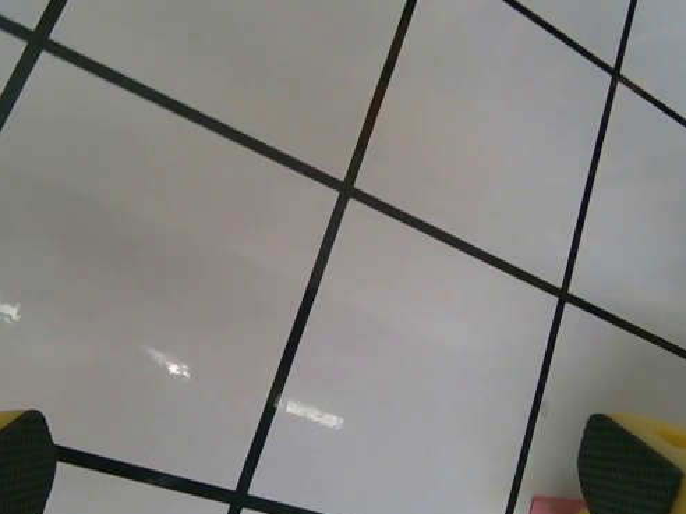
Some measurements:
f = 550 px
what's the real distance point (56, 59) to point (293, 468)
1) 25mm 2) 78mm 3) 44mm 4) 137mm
4
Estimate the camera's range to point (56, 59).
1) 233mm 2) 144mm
2
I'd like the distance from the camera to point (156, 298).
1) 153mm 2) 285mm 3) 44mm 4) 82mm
1
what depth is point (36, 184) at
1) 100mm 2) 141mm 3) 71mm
2
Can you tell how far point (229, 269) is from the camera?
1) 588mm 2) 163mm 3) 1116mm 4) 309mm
2
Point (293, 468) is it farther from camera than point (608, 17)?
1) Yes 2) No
2
